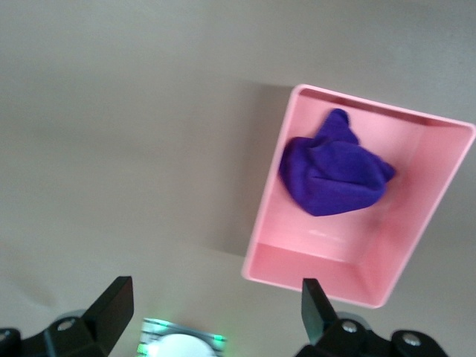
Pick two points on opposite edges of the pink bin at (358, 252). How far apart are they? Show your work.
Physical size ≈ 33.0 cm
Edge pixels: (333, 298), (384, 105)
Size in the image = √((384 - 333)² + (298 - 105)²) = 200 px
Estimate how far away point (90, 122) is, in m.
0.511
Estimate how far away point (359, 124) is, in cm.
47.2
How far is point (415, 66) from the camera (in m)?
0.432
